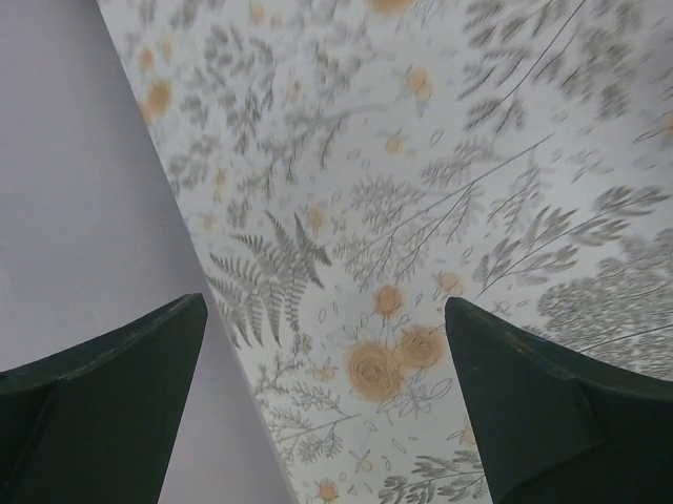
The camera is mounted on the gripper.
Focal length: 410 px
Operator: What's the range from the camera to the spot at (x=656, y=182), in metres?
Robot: 0.213 m
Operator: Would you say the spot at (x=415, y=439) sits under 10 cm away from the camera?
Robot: Nope
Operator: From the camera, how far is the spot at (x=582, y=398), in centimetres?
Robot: 7.0 cm
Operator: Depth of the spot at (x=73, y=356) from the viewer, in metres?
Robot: 0.088 m
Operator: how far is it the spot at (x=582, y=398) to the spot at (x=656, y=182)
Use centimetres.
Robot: 20.2 cm
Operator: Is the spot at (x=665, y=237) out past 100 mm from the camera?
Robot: Yep
